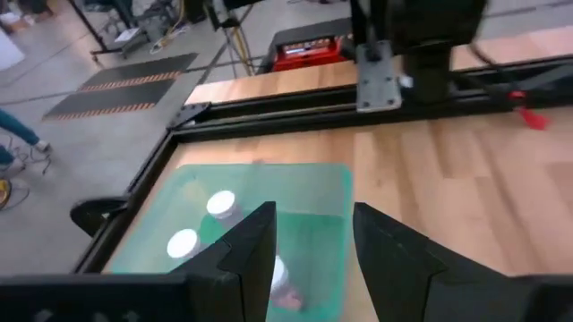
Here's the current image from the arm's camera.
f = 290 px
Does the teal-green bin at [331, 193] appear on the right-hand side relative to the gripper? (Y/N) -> Y
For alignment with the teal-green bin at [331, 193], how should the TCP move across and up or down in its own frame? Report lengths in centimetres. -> The gripper should go 2.9 centimetres to the right and 6.2 centimetres down.
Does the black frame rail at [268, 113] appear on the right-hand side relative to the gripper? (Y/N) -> N
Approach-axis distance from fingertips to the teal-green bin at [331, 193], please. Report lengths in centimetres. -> About 14.6 centimetres along the axis.
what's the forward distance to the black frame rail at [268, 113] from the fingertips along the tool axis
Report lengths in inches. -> Estimated 13.6 inches.
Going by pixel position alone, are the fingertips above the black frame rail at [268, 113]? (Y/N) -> N.
